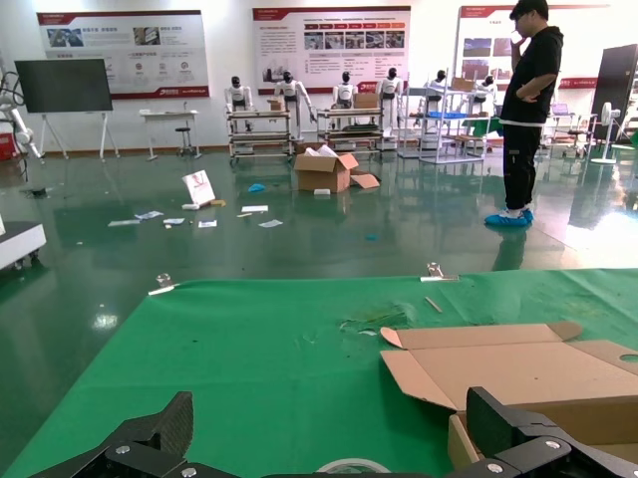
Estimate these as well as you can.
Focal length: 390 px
**depth from camera for the glossy floor at pixel (x=299, y=239)**
approx. 3.05 m

**Looking at this photo, what's the depth of point (x=224, y=171)?**
approx. 5.14 m

**Quick one: depth of point (x=447, y=194)?**
approx. 4.10 m

**distance camera point (x=58, y=119)**
approx. 5.54 m

**What's the range from the camera to point (x=455, y=62)?**
approx. 5.63 m

**Find the distance between point (x=488, y=149) and the camera.**
approx. 5.66 m

**Compared with point (x=451, y=98), is point (x=90, y=200) closer to the camera? (Y/N)**
Y

**What's the straight distance from point (x=224, y=171) over to the glossy floor at pixel (x=299, y=239)?**
approx. 2.51 m

